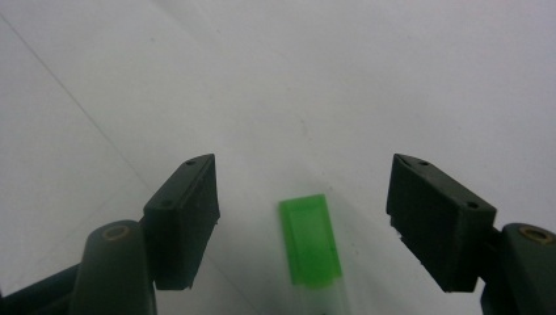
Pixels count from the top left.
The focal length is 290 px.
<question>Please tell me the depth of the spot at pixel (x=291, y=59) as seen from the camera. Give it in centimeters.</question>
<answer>~17.2 centimeters</answer>
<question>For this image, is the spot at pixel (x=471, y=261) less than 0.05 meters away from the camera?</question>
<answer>No</answer>
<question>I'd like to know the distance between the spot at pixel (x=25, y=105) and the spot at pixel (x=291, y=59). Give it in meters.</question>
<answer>~0.165 meters</answer>
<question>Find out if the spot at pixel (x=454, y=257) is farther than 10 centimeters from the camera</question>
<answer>No</answer>
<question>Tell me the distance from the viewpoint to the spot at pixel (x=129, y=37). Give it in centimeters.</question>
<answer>~18.0 centimeters</answer>
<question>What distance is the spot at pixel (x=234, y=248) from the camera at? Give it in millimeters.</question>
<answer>~148 millimeters</answer>
